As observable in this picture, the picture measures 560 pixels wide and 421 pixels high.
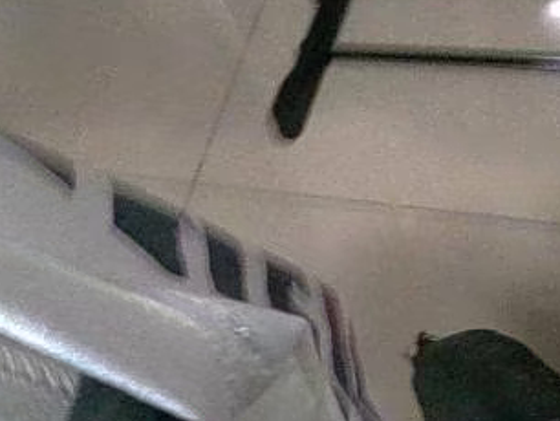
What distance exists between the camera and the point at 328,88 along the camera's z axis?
914 millimetres

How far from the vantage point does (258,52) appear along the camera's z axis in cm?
97.8

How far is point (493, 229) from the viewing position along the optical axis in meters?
0.768

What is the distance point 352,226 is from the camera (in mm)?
817

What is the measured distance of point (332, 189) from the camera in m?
0.846

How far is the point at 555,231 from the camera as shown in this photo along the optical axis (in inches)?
29.44

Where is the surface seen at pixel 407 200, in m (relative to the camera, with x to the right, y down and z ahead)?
(0.138, -0.009, 0.810)

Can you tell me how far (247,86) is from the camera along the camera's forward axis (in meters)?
0.957

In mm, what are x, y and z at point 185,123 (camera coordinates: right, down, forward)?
(-123, -109, 964)

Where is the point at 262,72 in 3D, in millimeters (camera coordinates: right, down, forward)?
(-23, -173, 960)

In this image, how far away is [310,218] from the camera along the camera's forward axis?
83.8cm

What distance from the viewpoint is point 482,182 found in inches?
31.41
